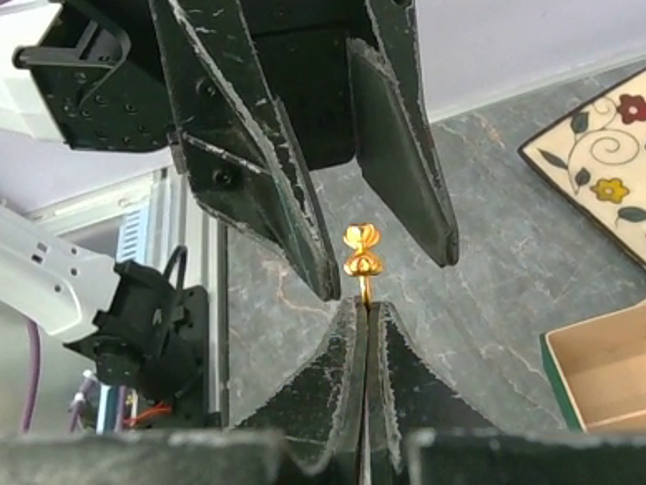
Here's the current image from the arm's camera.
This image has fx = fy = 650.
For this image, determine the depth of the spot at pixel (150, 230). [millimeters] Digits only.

800

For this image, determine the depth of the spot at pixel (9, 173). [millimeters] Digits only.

849

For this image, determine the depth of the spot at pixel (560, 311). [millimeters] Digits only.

563

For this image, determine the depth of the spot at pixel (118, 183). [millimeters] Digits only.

876

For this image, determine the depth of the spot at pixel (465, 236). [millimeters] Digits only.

646

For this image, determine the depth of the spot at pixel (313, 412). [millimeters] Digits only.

85

